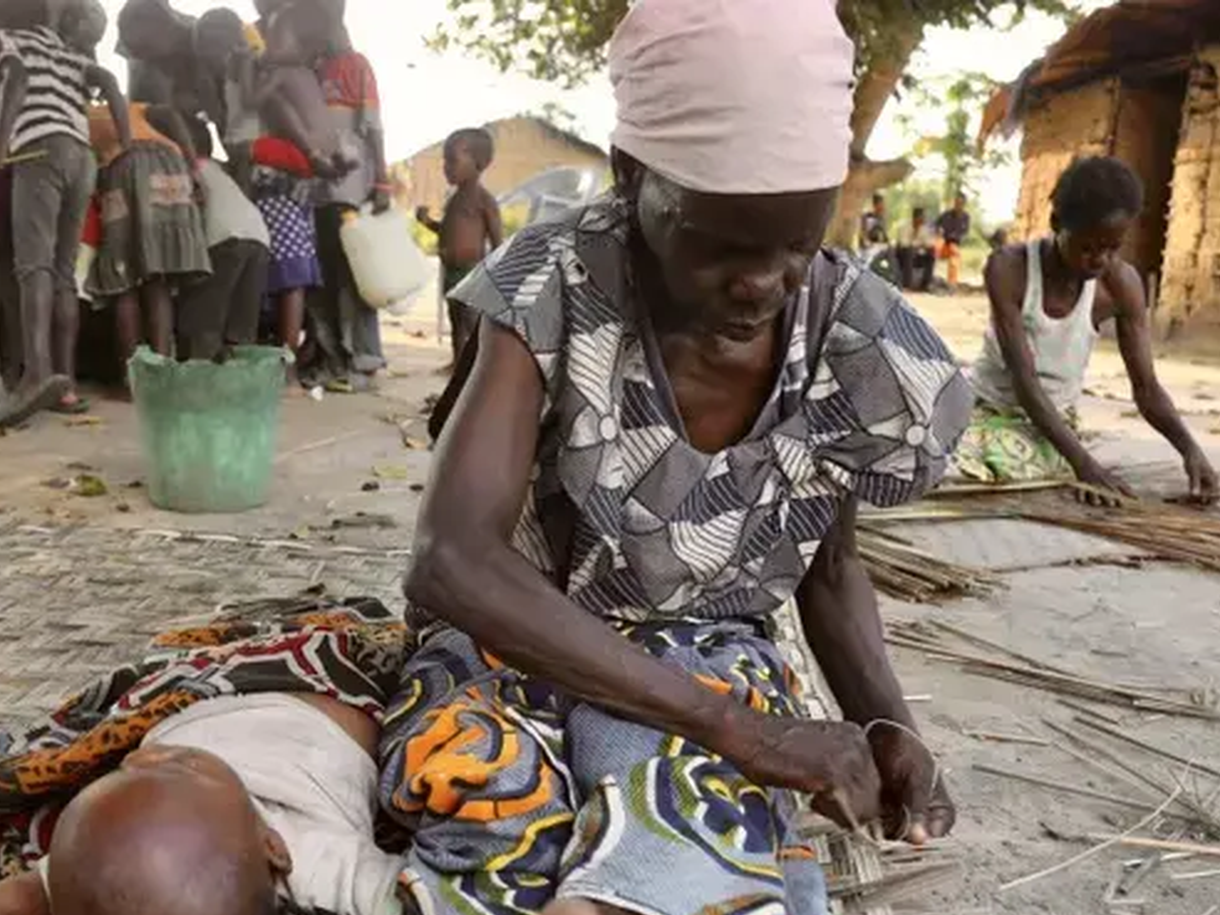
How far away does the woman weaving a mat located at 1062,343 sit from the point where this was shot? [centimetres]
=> 394.3
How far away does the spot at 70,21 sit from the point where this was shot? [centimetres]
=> 436.2
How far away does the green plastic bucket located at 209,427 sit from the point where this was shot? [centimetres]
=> 339.6
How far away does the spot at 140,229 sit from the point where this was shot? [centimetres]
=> 471.9
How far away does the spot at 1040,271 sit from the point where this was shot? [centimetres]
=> 385.5
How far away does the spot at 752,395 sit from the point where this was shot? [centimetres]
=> 189.0
